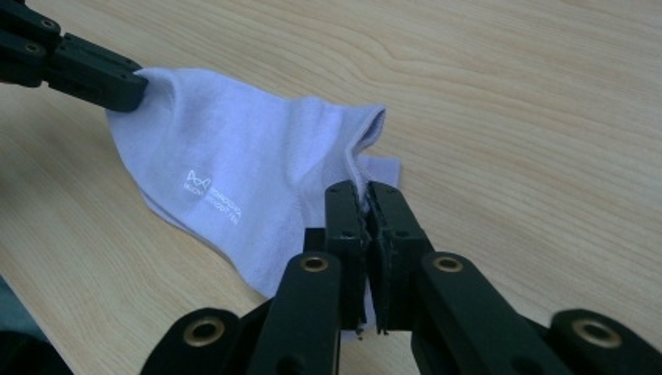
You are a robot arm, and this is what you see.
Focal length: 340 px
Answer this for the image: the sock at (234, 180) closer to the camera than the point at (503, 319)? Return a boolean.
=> false
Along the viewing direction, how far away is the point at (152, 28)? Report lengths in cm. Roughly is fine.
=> around 29cm
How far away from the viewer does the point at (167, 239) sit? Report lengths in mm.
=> around 184mm
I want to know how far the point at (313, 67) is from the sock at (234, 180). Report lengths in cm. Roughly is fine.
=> around 12cm
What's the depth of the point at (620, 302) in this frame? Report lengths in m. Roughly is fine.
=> around 0.14m
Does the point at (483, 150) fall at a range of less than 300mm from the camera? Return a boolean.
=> true
